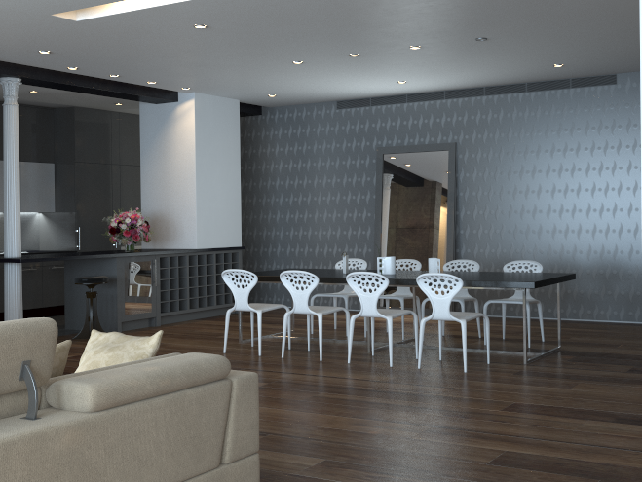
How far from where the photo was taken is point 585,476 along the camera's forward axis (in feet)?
13.9

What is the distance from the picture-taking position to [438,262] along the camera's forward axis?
8349 millimetres

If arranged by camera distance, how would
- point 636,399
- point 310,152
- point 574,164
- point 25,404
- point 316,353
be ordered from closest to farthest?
point 25,404 → point 636,399 → point 316,353 → point 574,164 → point 310,152

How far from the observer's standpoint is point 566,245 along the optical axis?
10.6m

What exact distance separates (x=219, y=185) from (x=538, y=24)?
5.55 meters

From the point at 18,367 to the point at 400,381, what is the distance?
13.5 ft

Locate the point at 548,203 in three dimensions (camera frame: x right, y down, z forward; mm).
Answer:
(2854, -475, 10661)

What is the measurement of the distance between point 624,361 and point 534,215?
3.56m

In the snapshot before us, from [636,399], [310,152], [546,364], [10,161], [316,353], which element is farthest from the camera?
[310,152]

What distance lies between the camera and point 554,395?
6158 mm

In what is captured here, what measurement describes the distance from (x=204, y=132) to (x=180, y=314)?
2.41 metres

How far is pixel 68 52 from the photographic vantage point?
341 inches

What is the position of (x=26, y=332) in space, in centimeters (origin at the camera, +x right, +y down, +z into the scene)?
(-106, 33, 320)

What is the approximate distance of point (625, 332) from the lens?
9350mm

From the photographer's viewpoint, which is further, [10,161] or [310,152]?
[310,152]

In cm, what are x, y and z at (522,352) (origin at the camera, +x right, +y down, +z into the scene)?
(189, 105, 802)

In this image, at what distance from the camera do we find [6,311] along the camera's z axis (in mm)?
9622

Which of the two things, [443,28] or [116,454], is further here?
[443,28]

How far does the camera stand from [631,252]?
10.1 meters

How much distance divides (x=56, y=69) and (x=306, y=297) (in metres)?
4.02

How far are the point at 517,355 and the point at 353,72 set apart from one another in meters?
3.90

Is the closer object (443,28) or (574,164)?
(443,28)

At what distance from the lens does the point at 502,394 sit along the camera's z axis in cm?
625
